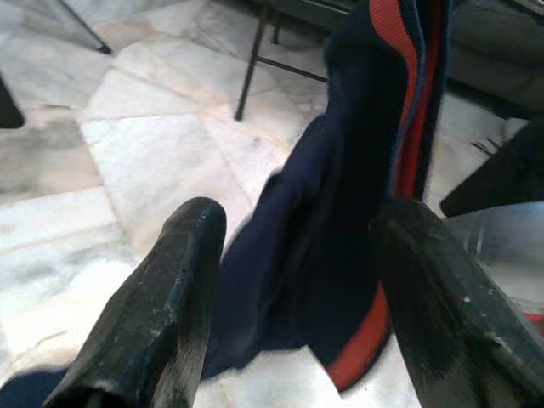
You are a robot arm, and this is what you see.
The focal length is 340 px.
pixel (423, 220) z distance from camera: 3.0 inches
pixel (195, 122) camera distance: 38.9 inches
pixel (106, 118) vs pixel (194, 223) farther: pixel (106, 118)
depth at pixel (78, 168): 33.6 inches
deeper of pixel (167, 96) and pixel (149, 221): pixel (167, 96)
